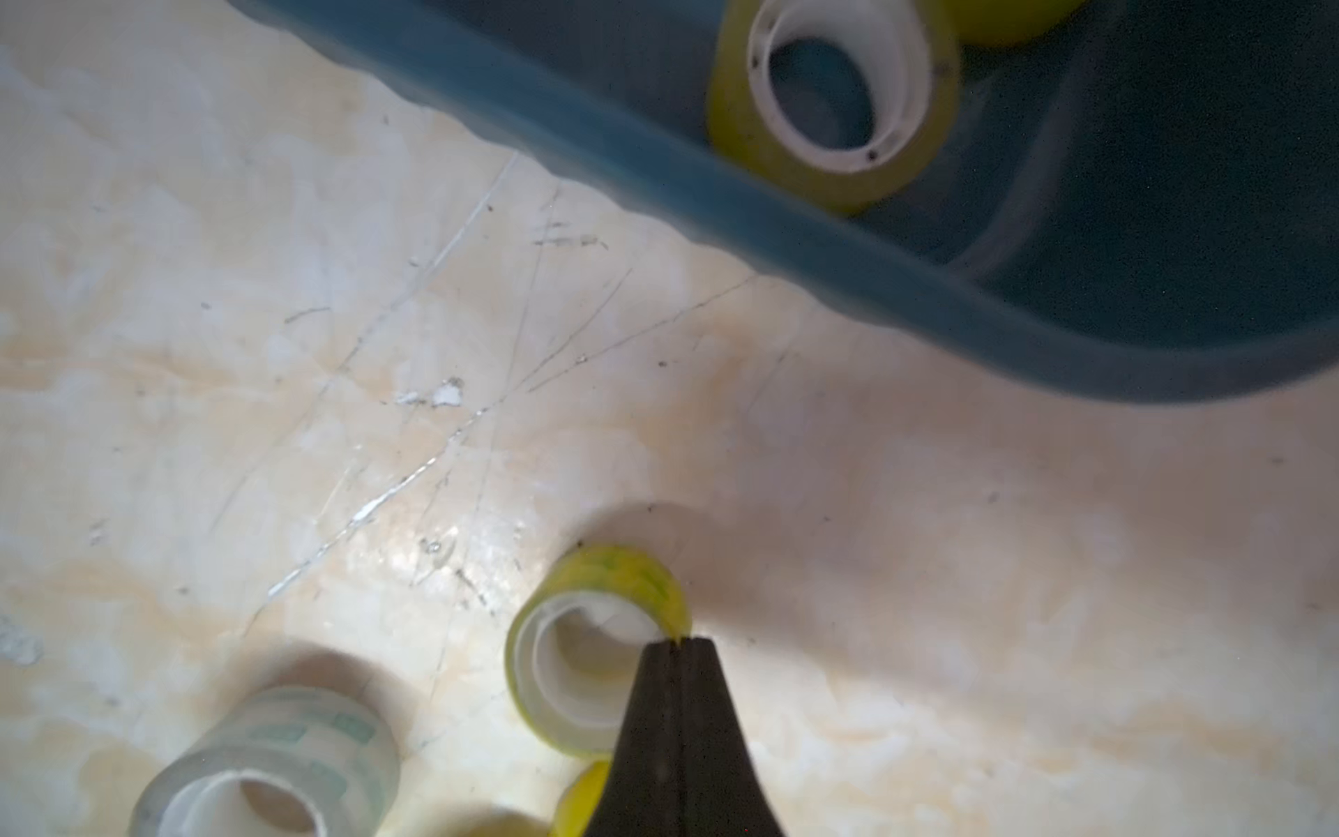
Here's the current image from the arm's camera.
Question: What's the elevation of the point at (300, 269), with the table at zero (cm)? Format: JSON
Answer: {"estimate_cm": 0}

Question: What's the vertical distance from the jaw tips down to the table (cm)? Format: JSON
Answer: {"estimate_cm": 3}

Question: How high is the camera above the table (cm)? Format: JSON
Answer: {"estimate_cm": 12}

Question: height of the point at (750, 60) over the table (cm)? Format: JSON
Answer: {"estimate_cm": 2}

